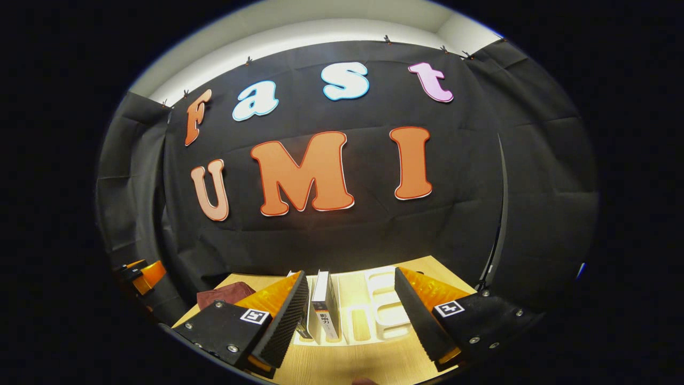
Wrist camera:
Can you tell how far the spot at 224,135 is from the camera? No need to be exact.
54cm
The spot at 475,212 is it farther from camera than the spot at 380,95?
yes
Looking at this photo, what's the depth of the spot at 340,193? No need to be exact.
60cm
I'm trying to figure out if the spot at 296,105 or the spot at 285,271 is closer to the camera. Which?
the spot at 296,105
